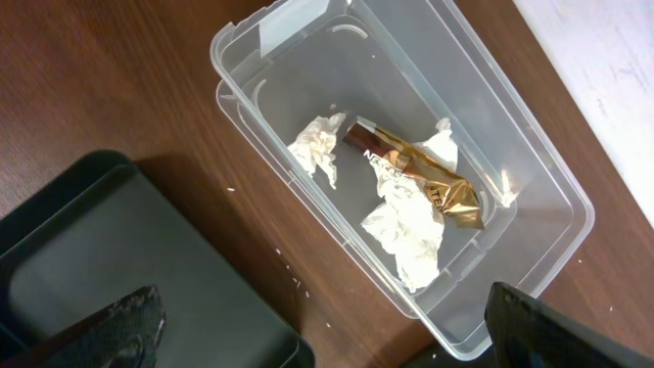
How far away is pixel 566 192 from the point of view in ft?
0.989

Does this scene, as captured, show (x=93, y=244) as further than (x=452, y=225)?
No

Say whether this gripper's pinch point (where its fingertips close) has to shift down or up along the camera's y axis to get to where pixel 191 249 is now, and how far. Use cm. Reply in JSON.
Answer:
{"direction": "down", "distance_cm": 2.8}

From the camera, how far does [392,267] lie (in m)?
0.352

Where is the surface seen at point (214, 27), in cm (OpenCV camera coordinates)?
(-11.4, -15.8, 33.0)

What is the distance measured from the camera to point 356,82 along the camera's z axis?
36.0 centimetres

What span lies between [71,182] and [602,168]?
60.4 cm

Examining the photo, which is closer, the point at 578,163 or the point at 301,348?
the point at 301,348

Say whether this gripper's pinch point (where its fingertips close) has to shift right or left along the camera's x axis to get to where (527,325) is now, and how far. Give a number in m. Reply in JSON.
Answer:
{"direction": "right", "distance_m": 0.047}

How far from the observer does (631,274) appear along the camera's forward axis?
44.0 centimetres

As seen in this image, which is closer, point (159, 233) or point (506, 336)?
point (506, 336)

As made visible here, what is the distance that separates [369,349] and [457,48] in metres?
0.313

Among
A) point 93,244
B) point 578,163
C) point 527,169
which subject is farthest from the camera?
point 578,163

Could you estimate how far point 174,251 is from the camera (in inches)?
12.29

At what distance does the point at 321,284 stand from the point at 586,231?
0.251 m

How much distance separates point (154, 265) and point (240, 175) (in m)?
0.115

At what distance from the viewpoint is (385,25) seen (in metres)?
0.359

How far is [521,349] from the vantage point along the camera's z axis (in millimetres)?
81

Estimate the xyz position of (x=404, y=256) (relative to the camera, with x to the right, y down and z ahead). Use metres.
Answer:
(0.077, 0.072, 0.336)

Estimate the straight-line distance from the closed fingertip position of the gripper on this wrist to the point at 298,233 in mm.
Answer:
249

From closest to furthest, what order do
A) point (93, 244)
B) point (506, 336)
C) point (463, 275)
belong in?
point (506, 336) < point (93, 244) < point (463, 275)

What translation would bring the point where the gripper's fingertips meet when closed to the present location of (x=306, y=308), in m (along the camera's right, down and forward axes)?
(-0.022, 0.093, 0.246)

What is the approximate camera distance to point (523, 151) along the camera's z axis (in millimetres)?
319

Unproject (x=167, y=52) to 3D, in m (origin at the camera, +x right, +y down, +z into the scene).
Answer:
(-0.156, -0.129, 0.319)

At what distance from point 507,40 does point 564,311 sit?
1.144 ft

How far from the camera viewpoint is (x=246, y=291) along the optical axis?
32.5 cm

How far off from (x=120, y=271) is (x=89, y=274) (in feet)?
0.082
